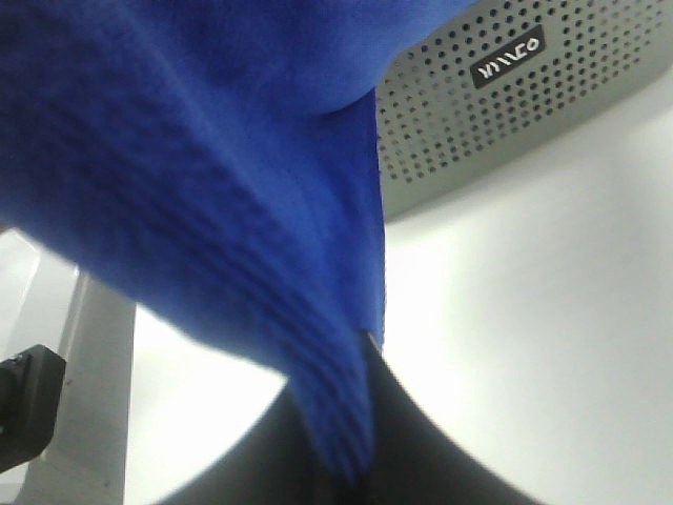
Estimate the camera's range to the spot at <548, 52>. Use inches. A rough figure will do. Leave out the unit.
14
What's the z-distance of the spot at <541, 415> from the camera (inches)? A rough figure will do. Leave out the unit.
12
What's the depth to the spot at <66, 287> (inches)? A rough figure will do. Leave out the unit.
41
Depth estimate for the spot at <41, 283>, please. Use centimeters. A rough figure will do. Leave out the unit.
107
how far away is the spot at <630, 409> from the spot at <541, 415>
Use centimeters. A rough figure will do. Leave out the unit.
5
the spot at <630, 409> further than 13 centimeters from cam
yes
